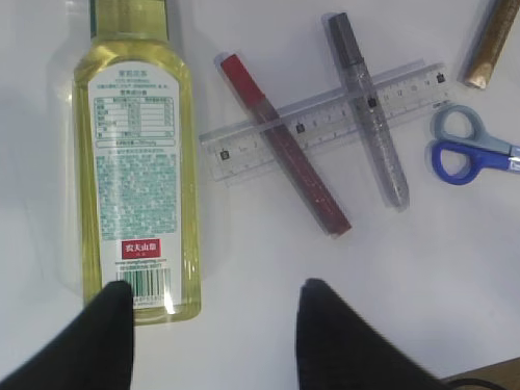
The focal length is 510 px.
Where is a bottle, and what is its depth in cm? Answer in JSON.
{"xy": [131, 91], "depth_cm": 24.5}
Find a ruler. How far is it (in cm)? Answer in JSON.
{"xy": [413, 91], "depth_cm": 32.8}
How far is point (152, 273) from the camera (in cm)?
24.5
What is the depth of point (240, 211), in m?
0.32
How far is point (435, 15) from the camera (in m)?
0.35
